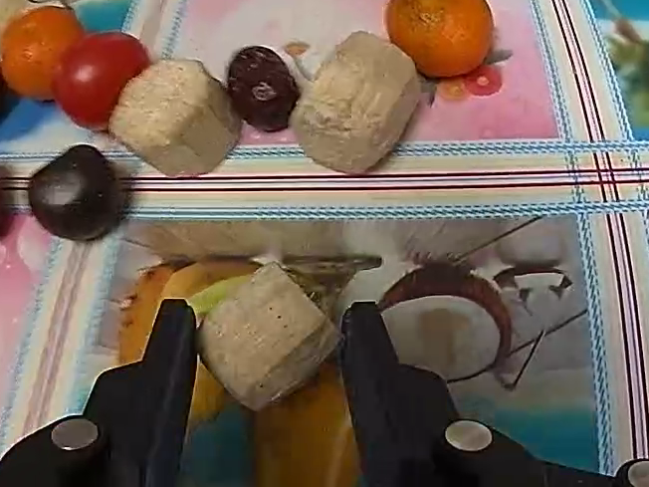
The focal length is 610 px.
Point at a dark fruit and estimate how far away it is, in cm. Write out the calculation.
Position in the image: (263, 89)
Endpoints: (246, 122), (275, 52)
Size in pixels = sqrt((275 - 246)**2 + (122 - 52)**2) = 76 px
Physical size ~ 2.3 cm
Depth = focal length * physical size / size in pixels = 610 * 2.3 / 76 = 18.5 cm
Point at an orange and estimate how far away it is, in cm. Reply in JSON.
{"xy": [440, 17], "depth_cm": 16.0}
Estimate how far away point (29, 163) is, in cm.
19.0
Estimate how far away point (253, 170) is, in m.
0.171
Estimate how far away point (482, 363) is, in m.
0.127
